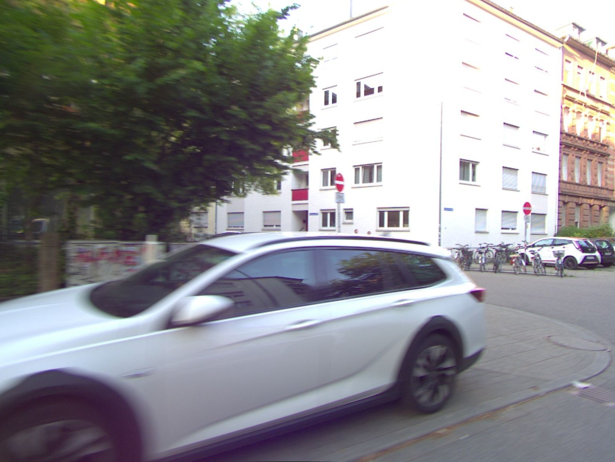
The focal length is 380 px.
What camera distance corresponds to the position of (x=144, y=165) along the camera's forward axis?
6697mm

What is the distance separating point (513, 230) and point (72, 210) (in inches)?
1010

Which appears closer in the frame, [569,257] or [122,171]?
[122,171]

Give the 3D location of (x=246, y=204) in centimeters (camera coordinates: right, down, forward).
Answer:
(-513, -210, 3137)

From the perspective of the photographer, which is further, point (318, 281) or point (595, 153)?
point (595, 153)

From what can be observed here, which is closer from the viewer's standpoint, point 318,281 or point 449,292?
point 318,281

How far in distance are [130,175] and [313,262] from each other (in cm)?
524

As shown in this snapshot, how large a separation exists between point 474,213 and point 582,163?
47.4 ft

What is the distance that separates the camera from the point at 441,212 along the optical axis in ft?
72.0

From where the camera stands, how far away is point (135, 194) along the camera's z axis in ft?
22.1

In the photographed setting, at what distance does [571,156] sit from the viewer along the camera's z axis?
1201 inches

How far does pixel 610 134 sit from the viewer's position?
111ft

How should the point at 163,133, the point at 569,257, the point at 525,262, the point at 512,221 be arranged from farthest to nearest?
the point at 512,221, the point at 525,262, the point at 569,257, the point at 163,133

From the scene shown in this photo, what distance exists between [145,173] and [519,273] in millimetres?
12944

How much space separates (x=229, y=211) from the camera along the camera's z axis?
32770mm

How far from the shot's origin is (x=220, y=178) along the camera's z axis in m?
8.27

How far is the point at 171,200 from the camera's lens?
6611 millimetres

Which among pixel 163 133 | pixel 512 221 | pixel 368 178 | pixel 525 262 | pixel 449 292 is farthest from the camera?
pixel 368 178

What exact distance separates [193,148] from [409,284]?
6998 millimetres

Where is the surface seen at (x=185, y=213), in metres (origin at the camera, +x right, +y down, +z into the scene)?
(-2.54, -0.35, 7.78)

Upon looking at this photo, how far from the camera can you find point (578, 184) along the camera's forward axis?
30861 millimetres

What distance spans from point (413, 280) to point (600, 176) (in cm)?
3854

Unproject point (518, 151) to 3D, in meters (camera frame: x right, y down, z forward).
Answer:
(14.32, -5.20, 26.28)
